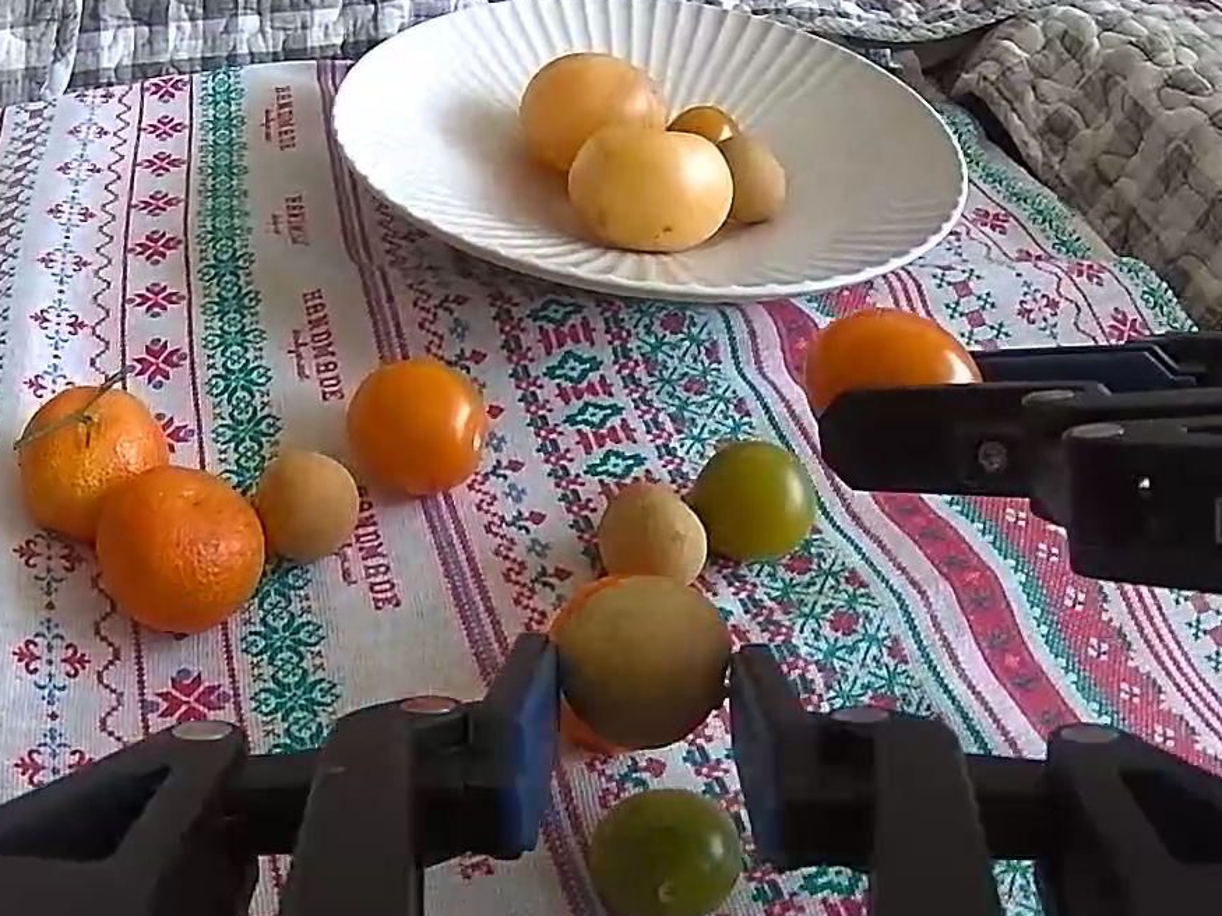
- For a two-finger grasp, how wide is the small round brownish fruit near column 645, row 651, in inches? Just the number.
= 1.0
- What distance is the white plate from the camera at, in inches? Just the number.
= 13.8
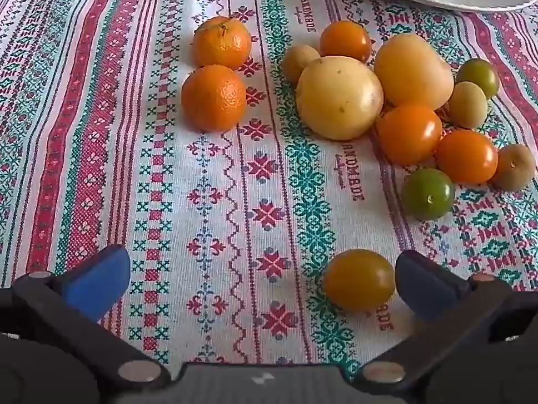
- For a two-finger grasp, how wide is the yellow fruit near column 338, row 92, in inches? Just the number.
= 1.9
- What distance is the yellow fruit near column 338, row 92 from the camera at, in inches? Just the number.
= 8.6
